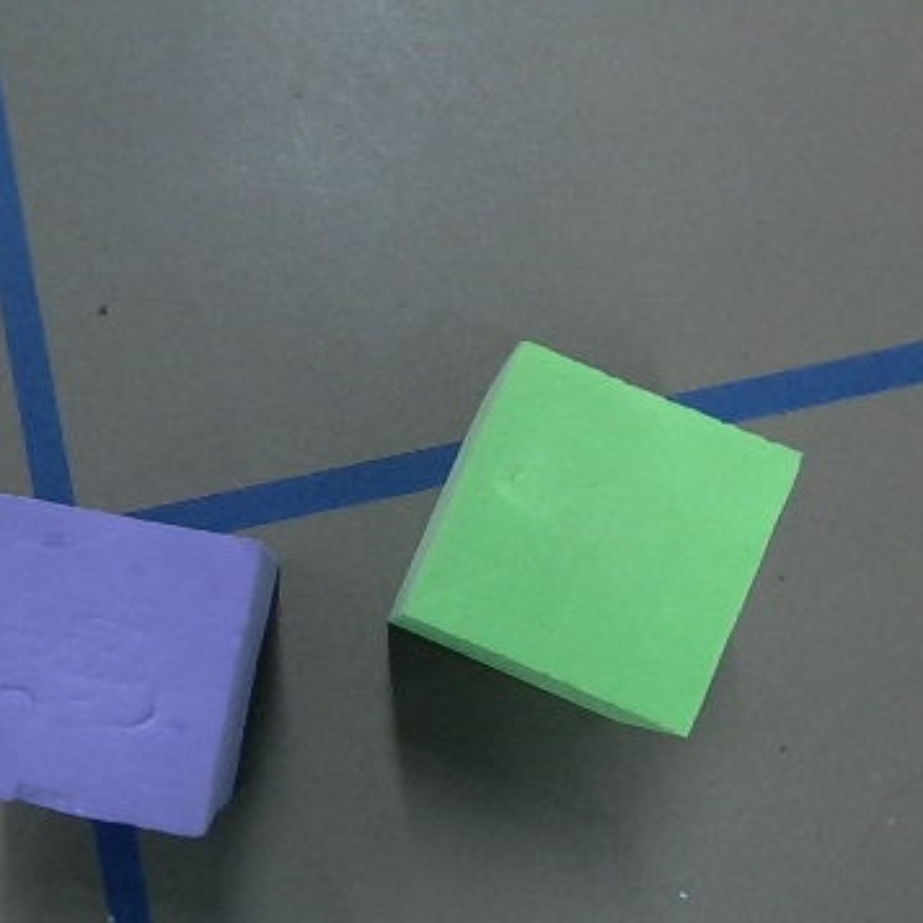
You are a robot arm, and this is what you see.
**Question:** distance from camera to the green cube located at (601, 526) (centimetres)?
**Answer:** 20.6 centimetres

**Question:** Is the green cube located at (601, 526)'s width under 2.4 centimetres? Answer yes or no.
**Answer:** no

